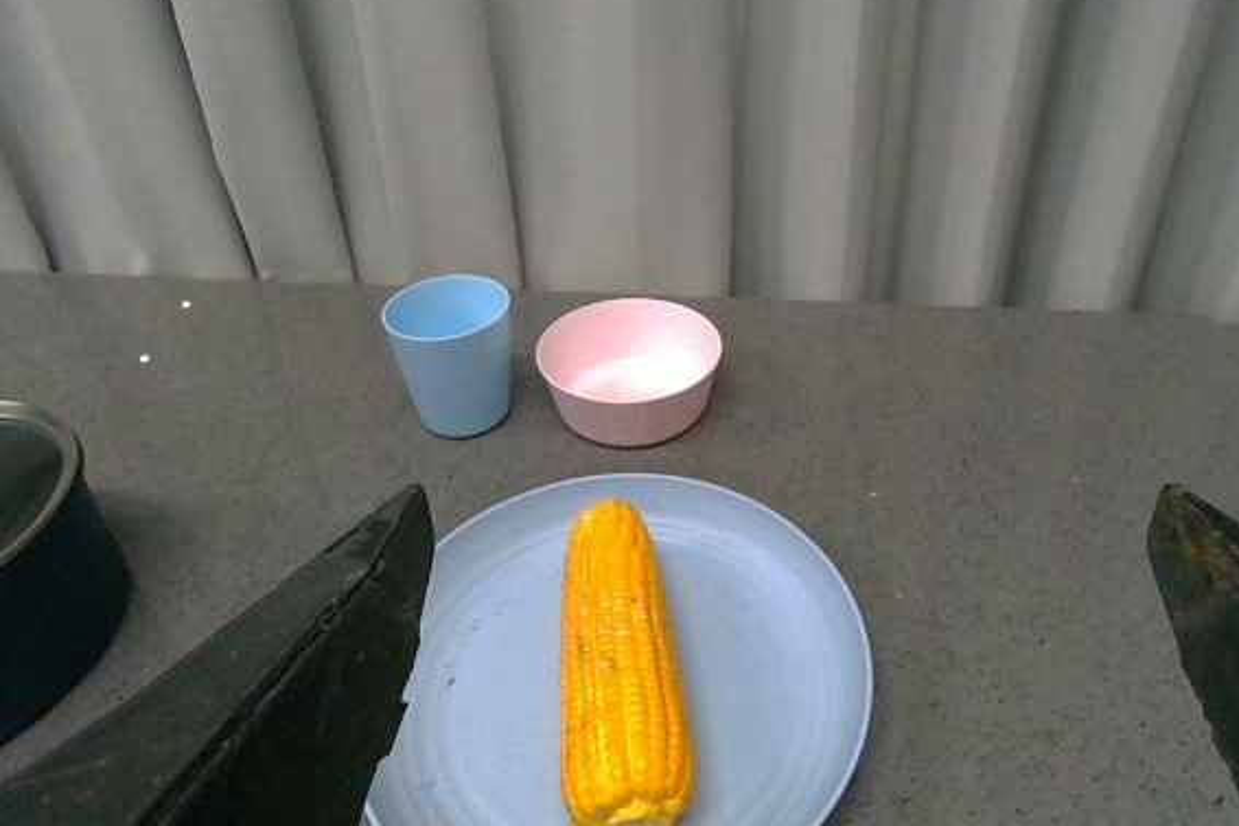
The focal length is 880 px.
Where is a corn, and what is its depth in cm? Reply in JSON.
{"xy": [620, 658], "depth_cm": 35.4}
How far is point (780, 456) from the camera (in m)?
0.54
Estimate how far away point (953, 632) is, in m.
0.43
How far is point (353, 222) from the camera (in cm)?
71.2
